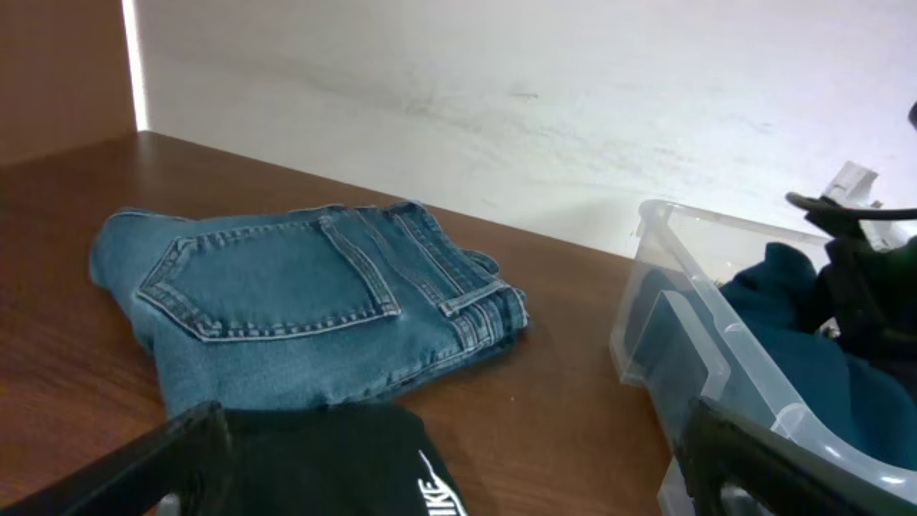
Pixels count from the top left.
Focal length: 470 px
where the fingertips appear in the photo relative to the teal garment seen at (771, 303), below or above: below
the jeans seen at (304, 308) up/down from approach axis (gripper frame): down: 94 mm
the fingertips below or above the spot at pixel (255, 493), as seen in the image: above
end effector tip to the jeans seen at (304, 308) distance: 238 mm
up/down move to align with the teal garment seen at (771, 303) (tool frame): down: 99 mm
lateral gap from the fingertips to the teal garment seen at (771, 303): right: 220 mm
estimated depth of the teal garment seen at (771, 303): 325 mm
